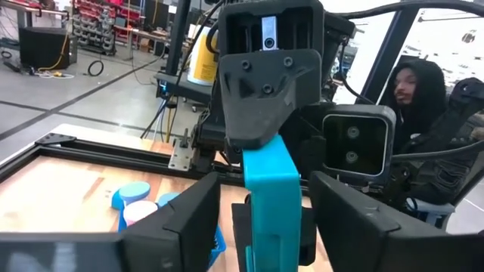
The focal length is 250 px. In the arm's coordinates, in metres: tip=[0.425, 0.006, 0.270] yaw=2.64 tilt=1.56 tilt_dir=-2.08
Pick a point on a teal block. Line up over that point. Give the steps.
Teal block: pixel (270, 198)
Where the gripper would land: (266, 180)
Gap right in the image ≈ -0.003 m
Gap up in the image ≈ -0.026 m
Image right, in the arm's axes = (cos(yaw), sin(yaw)) = (cos(2.64), sin(2.64)) = (-0.877, 0.481)
Image up, in the arm's axes = (-sin(yaw), cos(yaw)) = (-0.481, -0.877)
Move = gap right · image right + gap up · image up = -0.003 · (-0.877, 0.481) + (-0.026) · (-0.481, -0.877) = (0.015, 0.021) m
New position = tip + move = (0.425, 0.006) + (0.015, 0.021) = (0.440, 0.027) m
Distance to move = √(0.015² + 0.021²) = 0.026 m
Lined up before the move (within 0.02 m)? 0.026 ≥ 0.02, so no
